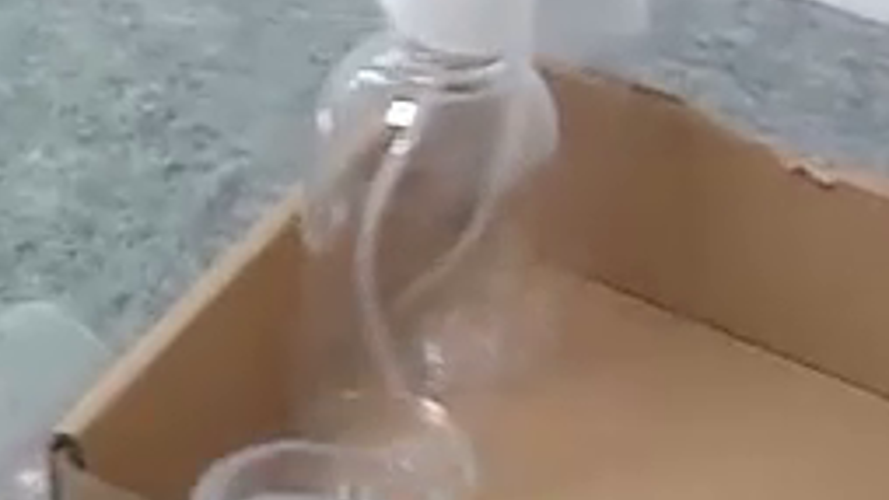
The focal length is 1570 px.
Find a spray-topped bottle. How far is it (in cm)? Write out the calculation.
Pixel: (432, 110)
Endpoints: (323, 95), (546, 110)
Apparent size = √((546 - 323)² + (110 - 95)²) = 224 px
Real size ≈ 3.9 cm
Depth = focal length × real size / apparent size = 1570 × 3.9 / 224 = 27.3 cm
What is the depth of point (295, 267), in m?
0.313
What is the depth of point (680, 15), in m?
0.464
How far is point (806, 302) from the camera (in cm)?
34.8
